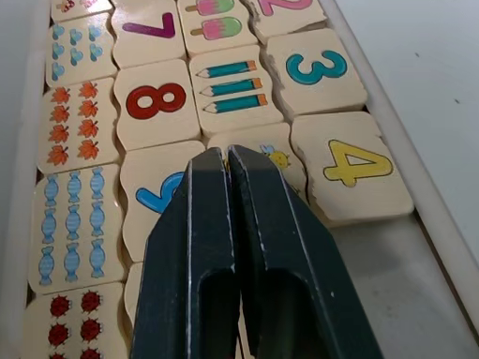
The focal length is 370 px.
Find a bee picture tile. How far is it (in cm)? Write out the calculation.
Position in the image: (77, 212)
Endpoints: (69, 172), (78, 287)
Span in the image = √((78 - 69)² + (287 - 172)²) = 115 px
Physical span ≈ 3.6 cm
Depth = focal length · physical span / span in the image = 370 · 3.6 / 115 = 11.6 cm
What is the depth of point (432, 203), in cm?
10.3
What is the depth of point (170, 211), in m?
0.073
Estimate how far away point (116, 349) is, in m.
0.091
